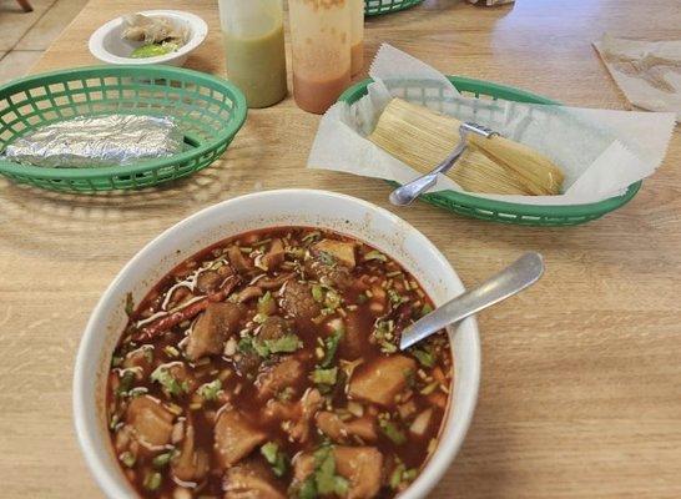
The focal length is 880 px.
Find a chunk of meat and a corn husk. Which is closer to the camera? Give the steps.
Chunk of meat: pixel (190, 459), depth ≈ 48.6 cm
Corn husk: pixel (475, 164), depth ≈ 65.1 cm
Depths: 48.6 < 65.1
Closer: chunk of meat
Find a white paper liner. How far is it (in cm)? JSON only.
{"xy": [538, 127], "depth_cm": 67.6}
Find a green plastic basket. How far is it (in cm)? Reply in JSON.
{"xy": [502, 206], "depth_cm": 60.3}
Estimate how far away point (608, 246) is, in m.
0.622
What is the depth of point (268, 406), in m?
0.508
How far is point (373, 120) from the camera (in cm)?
69.5
